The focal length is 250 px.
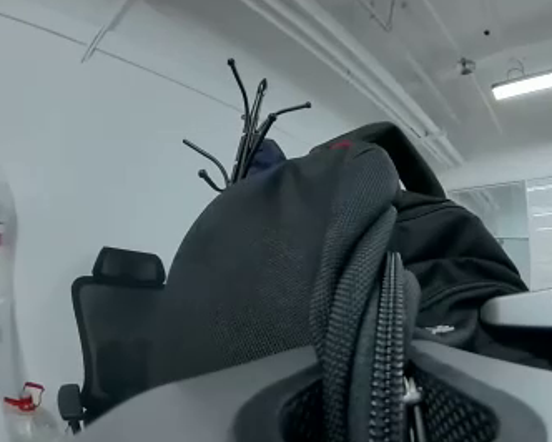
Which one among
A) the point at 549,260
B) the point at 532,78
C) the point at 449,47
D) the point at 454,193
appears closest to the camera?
the point at 532,78

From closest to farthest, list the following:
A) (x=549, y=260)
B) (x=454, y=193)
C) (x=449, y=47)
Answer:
(x=549, y=260) < (x=449, y=47) < (x=454, y=193)

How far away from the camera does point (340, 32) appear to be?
1467mm

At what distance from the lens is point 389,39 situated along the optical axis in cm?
180.3

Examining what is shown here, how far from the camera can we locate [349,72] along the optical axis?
1813 mm

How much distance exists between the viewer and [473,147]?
2.605 metres

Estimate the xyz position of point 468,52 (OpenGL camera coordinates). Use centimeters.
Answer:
(199.4, 199.5, -193.3)

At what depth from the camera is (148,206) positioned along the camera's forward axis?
4.703 feet

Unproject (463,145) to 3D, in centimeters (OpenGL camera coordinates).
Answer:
(251.7, 110.2, -273.3)

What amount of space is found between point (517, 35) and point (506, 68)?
412mm

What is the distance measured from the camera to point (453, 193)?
289.1 centimetres

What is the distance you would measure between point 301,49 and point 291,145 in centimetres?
99.3

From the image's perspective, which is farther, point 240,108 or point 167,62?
point 240,108

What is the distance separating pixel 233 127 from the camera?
5.634 feet

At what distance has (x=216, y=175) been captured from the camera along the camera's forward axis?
1642 millimetres

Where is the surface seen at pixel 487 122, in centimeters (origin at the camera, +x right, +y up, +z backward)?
(276.0, 141.5, -243.5)

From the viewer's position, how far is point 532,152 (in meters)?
1.896

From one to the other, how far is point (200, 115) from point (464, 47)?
2.806m

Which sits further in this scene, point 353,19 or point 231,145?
point 353,19

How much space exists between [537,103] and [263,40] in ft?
10.962

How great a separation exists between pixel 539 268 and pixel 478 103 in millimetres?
2348

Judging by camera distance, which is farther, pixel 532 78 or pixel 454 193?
pixel 454 193

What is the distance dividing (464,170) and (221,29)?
126.12 inches
